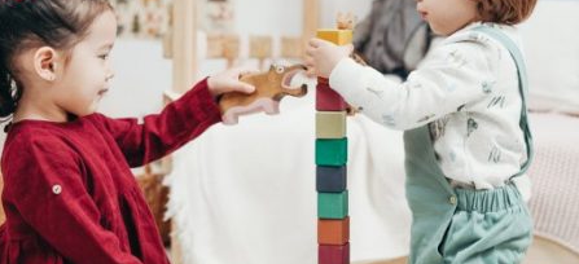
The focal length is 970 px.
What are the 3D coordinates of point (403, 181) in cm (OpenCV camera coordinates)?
(21, 9, 181)

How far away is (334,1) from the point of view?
271 centimetres

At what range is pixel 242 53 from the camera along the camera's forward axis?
2.39 metres

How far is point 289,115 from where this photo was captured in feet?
6.44

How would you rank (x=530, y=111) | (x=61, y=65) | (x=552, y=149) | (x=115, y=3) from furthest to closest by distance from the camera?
(x=115, y=3)
(x=530, y=111)
(x=552, y=149)
(x=61, y=65)

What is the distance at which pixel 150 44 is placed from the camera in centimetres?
282

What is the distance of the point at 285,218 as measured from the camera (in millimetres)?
1893

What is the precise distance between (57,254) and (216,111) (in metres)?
0.32

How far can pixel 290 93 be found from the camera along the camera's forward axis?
1412 millimetres

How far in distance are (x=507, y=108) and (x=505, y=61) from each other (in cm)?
7

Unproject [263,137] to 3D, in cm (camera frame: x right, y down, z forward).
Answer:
(-5, 1, 192)

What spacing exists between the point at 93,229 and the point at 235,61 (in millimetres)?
1221

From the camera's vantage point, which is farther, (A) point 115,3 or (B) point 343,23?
(A) point 115,3

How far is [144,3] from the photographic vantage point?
9.35 ft

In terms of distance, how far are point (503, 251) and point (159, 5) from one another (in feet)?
5.65

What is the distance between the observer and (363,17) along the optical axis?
2658 mm

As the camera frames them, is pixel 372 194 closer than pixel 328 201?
No

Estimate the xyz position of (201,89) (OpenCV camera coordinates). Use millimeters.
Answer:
(-132, -63, 1456)

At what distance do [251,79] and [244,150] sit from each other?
0.50 metres

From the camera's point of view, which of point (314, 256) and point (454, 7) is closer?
point (454, 7)

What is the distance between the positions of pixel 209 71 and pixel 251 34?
218mm

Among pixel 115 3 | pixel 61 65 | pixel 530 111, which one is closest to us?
pixel 61 65

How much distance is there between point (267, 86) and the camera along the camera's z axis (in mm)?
1420
